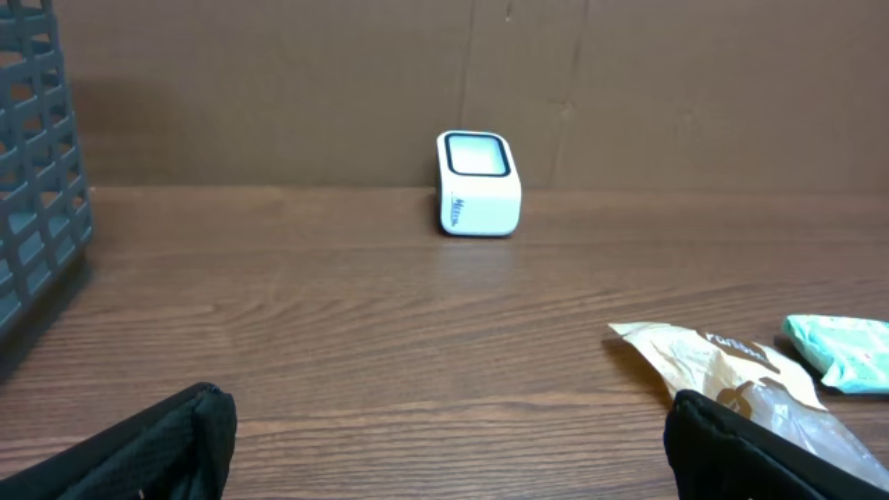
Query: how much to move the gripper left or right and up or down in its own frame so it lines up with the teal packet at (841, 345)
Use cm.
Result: 31.7 cm right, then 15.3 cm down
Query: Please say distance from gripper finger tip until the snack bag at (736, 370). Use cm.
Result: approximately 27.8 cm
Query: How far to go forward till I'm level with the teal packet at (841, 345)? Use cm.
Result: approximately 21.8 cm
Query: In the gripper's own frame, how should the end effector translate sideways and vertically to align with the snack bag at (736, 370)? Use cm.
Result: 19.1 cm right, then 12.6 cm down
